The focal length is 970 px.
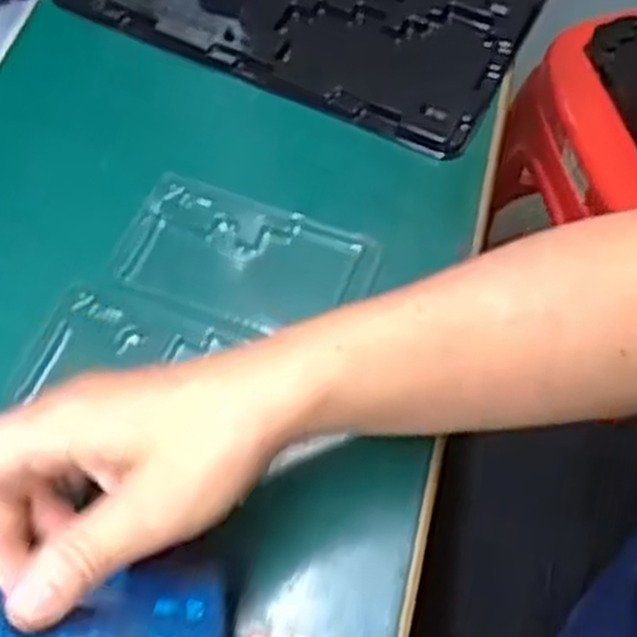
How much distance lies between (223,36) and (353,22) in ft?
0.26

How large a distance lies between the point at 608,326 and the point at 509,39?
23.5cm

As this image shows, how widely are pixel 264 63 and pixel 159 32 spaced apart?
0.07m

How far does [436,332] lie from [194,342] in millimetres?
142

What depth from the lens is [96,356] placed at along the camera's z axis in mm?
470

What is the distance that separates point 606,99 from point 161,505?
2.161 feet

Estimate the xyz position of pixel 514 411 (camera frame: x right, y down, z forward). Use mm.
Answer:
(82, 37, 410)

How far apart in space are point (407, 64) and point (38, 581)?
14.15 inches

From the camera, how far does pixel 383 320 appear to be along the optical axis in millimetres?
373

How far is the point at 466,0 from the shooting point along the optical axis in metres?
0.58

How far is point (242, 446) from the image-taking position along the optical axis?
0.35 m

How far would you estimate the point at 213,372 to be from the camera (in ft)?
1.17

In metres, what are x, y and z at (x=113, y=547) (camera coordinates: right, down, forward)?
(-0.069, 0.076, 0.337)

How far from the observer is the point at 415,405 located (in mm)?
387

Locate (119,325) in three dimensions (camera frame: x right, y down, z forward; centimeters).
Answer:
(-9.6, 0.2, 47.2)

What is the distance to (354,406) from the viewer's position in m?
0.37

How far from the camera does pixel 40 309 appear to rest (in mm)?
486

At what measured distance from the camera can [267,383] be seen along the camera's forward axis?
0.35 m
